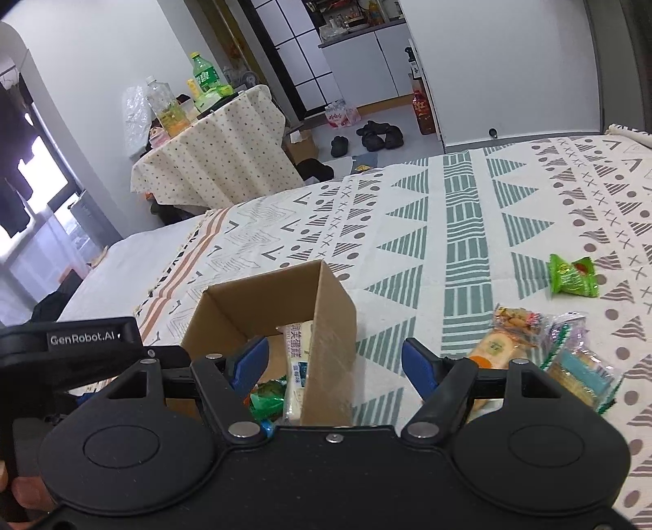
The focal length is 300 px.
Prompt: Between the spot at pixel column 241, row 142 and the green packet at column 572, row 278, how far is it?
Response: 92.0 cm

Prompt: Does the camera see the spot at pixel column 122, row 237 from a shorter distance than the orange cracker packet at column 502, row 338?
Response: no

Prompt: Tell me the distance between the camera and the green packet at column 572, row 278.
Response: 23.6 cm

Prompt: From this vantage point, how far off is the spot at pixel column 241, row 142?
Response: 86.8 cm

Prompt: Give me the direct distance from the orange cracker packet at column 502, row 338 to the spot at pixel column 268, row 58.
Response: 345.2 cm

Prompt: Determine whether the spot at pixel column 268, row 58 is located at a distance greater than 140 cm from the camera.
Response: yes

